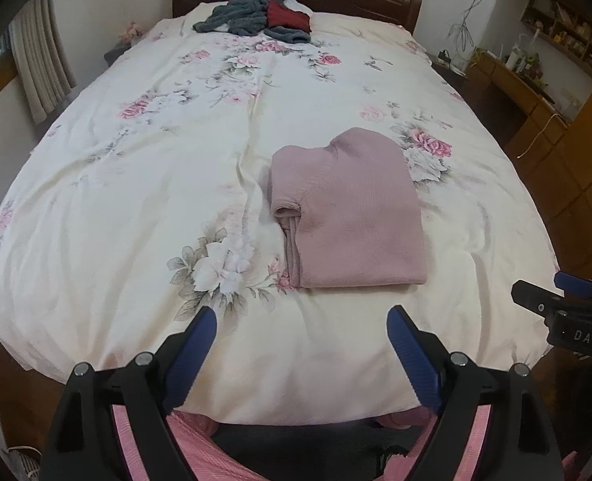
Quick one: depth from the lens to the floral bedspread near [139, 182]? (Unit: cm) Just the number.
39

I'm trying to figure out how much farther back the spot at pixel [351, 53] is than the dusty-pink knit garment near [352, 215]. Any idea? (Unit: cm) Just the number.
49

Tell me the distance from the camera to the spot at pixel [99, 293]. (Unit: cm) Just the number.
28

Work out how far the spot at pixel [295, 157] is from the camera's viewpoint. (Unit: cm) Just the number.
40

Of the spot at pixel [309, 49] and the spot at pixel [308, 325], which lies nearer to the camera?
spot at pixel [308, 325]

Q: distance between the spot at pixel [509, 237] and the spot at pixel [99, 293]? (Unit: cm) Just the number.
81

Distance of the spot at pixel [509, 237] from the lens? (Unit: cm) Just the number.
42

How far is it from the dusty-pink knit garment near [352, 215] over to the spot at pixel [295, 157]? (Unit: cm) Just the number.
15

